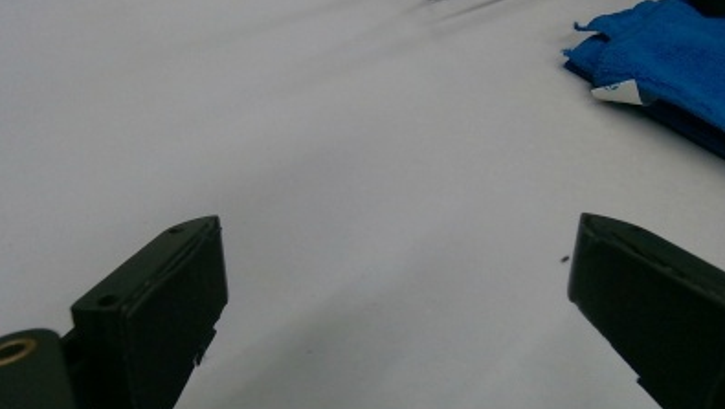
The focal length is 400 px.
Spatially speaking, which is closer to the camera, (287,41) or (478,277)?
(478,277)

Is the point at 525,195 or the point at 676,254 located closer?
the point at 676,254

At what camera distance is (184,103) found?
0.660 feet

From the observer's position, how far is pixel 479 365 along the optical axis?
132mm

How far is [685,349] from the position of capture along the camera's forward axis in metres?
0.067

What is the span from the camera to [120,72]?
21.3 cm

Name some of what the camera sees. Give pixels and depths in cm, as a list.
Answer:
- towel (674, 63): 23.0 cm

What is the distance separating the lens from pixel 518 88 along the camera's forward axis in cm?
22.5

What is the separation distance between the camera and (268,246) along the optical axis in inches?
6.10

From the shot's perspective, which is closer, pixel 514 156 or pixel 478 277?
pixel 478 277

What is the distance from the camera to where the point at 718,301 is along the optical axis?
0.060m

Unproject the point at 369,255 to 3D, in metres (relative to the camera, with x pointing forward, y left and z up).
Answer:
(0.155, -0.003, -0.020)

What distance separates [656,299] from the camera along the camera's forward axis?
71 mm

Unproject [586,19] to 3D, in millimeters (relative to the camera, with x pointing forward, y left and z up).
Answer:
(278, -155, 129)

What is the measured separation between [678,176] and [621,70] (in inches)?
2.74

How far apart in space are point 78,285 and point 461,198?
0.502 feet

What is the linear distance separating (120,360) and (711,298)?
0.294 ft

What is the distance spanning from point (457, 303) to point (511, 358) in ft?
0.082
